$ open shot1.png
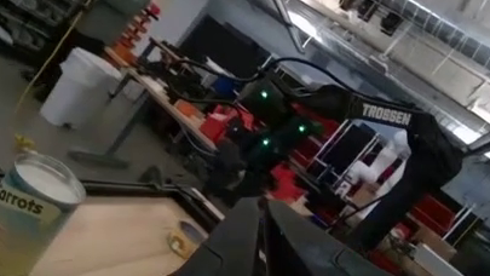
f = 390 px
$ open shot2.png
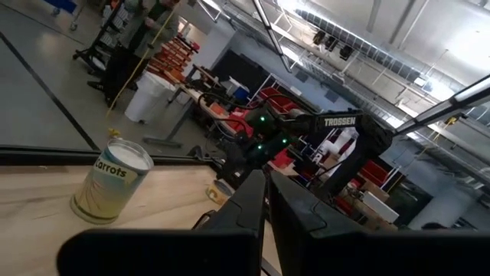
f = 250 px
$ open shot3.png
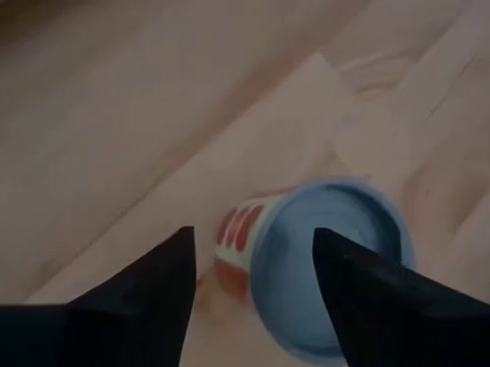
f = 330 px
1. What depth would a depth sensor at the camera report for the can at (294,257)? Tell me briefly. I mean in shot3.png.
About 0.12 m.
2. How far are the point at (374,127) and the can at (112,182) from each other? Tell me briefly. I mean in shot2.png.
Around 0.63 m.
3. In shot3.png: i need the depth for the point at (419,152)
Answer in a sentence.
I'd estimate 0.21 m.
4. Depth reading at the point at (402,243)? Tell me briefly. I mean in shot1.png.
Roughly 2.39 m from the viewpoint.
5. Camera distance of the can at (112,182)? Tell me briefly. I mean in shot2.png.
About 0.32 m from the camera.
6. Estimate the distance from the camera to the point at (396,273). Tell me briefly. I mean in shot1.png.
Roughly 2.28 m from the viewpoint.
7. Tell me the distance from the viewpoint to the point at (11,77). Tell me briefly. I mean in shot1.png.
Close to 3.50 m.
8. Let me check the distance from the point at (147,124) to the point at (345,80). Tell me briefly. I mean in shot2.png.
3.46 m or so.
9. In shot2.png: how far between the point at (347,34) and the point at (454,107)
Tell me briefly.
Just about 1.85 m.
